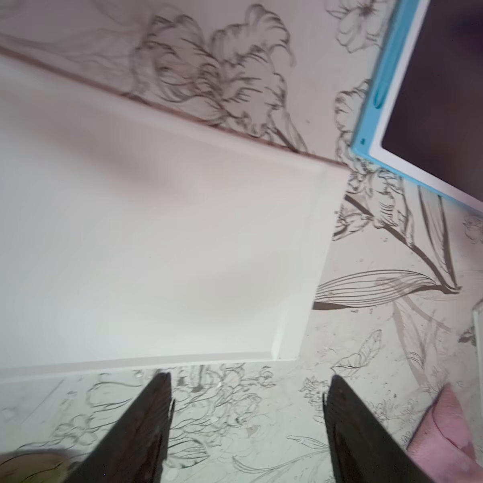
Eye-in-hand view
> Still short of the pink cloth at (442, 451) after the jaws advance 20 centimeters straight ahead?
nope
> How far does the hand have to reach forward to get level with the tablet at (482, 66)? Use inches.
8.0 inches
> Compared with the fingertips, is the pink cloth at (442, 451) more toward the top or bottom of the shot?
bottom
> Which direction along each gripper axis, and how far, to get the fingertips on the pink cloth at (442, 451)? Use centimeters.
25.7 centimeters right, 31.7 centimeters down, 13.9 centimeters forward
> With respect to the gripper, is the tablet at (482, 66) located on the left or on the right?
right
